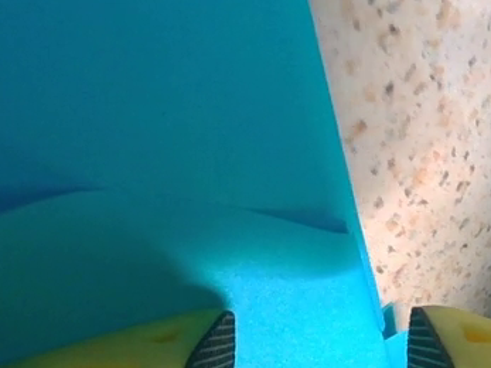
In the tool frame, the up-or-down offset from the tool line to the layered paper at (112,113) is 4.4 cm up.
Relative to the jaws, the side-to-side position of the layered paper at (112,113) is 2.5 cm left.
